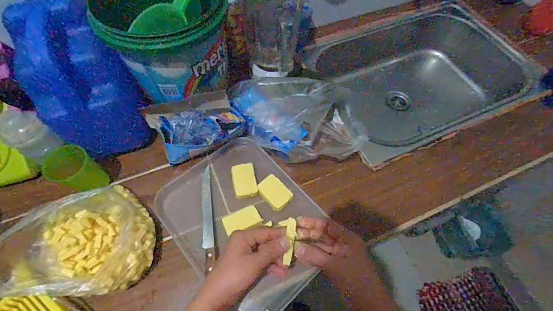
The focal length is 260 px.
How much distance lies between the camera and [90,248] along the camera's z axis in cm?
40.0

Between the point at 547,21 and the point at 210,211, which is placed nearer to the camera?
the point at 210,211

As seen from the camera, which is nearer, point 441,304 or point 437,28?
point 441,304

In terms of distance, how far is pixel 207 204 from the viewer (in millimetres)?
512

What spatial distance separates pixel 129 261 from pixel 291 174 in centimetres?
32.0

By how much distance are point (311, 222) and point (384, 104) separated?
2.139 feet

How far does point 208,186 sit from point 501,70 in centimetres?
95.7

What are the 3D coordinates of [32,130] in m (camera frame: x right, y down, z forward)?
(-0.418, -0.042, 0.453)

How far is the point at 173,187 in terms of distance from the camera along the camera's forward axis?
528 mm

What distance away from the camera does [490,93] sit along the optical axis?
33.78 inches

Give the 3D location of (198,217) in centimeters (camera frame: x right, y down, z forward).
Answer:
(-15.2, 12.1, 51.5)

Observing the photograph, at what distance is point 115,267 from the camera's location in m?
0.405

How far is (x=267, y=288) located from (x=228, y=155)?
268 millimetres

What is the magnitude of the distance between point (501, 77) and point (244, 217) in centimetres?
91.6

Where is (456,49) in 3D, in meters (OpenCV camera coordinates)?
(0.598, -0.353, 0.878)

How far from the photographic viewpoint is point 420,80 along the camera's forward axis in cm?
95.3

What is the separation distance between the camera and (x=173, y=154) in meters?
0.518

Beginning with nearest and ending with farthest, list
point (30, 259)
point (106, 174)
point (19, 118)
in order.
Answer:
point (30, 259) → point (19, 118) → point (106, 174)

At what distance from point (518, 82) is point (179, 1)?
37.47 inches

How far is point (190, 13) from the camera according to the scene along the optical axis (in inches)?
19.47

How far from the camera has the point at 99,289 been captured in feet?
1.290

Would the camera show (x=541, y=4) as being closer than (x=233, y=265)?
No

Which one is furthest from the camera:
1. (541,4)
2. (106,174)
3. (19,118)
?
(541,4)
